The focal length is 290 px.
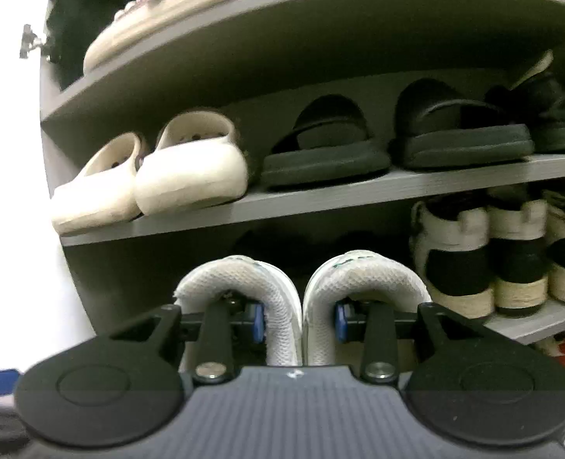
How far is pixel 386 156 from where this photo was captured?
0.699 ft

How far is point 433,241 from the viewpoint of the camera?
279mm

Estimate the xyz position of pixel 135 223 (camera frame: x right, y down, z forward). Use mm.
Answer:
(-145, -6, 257)

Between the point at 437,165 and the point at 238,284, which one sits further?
the point at 437,165

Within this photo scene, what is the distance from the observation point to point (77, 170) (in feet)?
1.078

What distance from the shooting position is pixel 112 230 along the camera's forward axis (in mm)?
263

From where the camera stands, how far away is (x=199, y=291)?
0.102 metres

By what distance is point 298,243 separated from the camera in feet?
1.713

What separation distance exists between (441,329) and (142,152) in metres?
0.299

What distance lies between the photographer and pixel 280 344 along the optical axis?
0.343 feet

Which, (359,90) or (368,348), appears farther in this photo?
(359,90)

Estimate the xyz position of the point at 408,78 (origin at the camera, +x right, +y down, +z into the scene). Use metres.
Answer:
(0.198, -0.243, 0.385)

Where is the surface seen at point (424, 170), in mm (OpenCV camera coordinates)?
(109, -46, 202)

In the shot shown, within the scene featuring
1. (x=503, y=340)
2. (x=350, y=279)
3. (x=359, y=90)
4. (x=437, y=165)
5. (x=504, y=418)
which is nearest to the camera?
(x=504, y=418)

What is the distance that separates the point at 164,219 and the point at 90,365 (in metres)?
0.212

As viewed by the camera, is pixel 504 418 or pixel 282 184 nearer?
pixel 504 418

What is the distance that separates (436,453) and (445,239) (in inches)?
10.81

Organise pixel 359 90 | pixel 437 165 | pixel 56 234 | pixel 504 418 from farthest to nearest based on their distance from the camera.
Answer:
pixel 359 90
pixel 56 234
pixel 437 165
pixel 504 418

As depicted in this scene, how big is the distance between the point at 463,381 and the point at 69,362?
91mm

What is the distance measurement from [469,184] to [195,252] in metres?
0.503

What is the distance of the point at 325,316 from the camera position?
10.4cm

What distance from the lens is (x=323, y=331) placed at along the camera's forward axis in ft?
0.343

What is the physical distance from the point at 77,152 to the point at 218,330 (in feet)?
1.300
